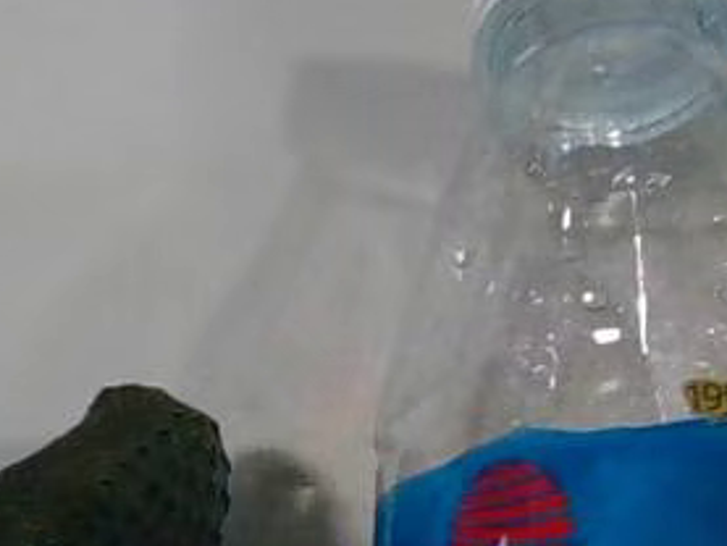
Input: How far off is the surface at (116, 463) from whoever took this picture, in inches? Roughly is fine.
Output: Roughly 3 in.
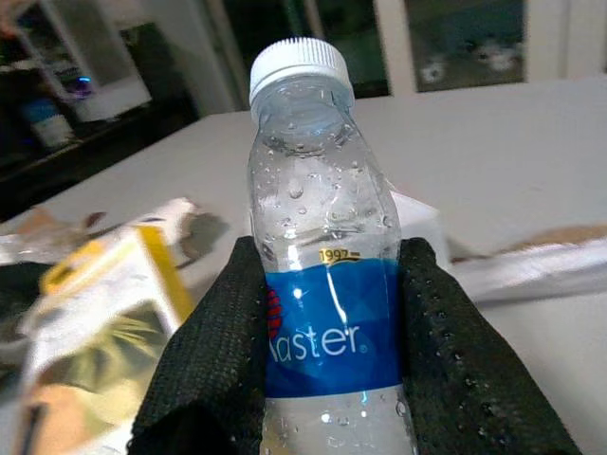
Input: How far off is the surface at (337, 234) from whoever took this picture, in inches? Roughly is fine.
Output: Roughly 3 in.
